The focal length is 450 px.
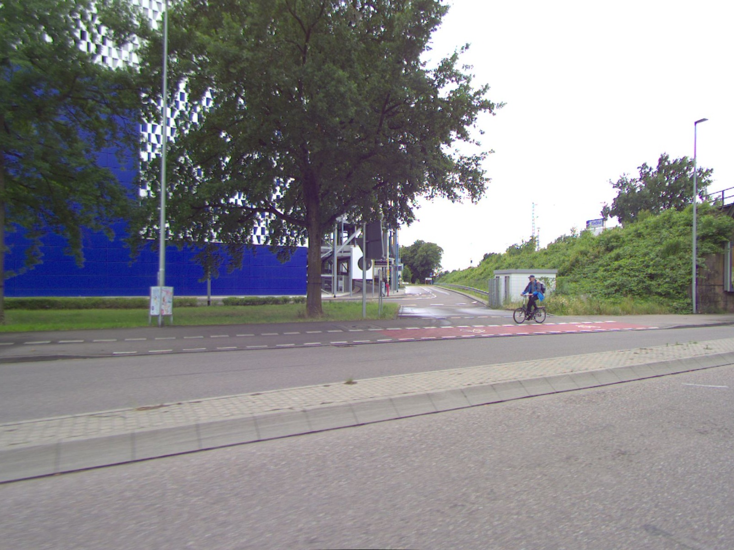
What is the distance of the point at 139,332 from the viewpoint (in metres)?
12.3

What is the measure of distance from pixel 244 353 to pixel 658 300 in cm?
2399

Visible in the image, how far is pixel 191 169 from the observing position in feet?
64.7

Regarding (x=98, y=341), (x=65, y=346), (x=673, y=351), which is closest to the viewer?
(x=673, y=351)

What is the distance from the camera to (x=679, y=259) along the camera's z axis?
2627 centimetres

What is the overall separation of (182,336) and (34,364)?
381cm

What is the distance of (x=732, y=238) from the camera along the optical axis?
27.6 metres

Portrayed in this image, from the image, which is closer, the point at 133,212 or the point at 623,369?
the point at 623,369

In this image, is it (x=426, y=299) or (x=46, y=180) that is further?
(x=426, y=299)

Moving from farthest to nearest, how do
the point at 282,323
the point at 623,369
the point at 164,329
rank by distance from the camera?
the point at 282,323
the point at 164,329
the point at 623,369

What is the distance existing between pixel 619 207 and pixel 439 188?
59630 millimetres

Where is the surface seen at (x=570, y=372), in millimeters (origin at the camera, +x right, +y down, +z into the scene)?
(2913, 1336, 6430)

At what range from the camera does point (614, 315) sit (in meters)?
20.2

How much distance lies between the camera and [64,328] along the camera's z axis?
42.4 feet

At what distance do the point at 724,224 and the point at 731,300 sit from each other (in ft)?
15.2

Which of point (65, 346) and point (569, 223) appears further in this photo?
point (569, 223)

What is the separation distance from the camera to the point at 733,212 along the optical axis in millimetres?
28530

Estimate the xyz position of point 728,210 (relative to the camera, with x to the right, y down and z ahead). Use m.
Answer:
(22.96, -3.93, 28.56)

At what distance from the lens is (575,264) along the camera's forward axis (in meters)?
36.6

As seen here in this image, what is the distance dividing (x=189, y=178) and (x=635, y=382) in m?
16.3

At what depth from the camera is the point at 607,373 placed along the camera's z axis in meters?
6.77

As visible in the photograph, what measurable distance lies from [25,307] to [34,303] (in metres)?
0.97

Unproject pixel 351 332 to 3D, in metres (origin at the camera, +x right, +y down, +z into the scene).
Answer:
(-0.48, 1.65, 13.54)
